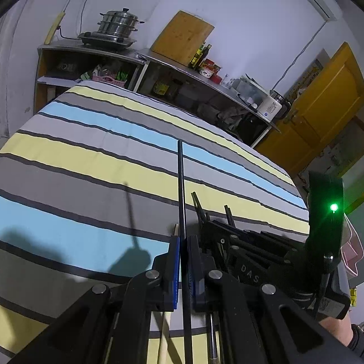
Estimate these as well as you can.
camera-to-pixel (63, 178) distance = 16.1cm.
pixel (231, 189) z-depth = 29.9cm.
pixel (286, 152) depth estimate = 150.9cm.
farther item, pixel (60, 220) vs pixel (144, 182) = Pixel (144, 182).
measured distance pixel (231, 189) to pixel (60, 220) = 26.5cm.
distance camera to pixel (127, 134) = 26.3cm.
